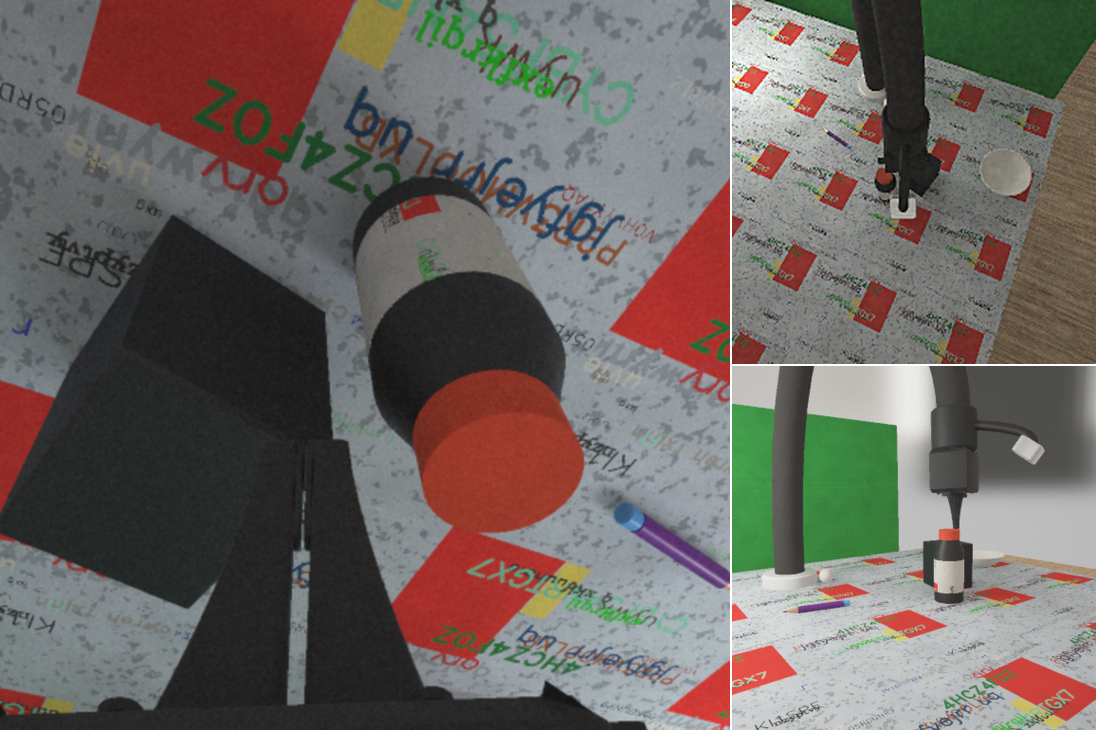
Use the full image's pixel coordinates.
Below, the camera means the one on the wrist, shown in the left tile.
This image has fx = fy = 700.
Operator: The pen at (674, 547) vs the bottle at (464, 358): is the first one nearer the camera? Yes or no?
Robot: No.
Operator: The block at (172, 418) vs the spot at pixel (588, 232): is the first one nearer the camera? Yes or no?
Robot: Yes.
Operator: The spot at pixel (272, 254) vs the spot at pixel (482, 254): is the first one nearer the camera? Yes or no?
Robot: No.
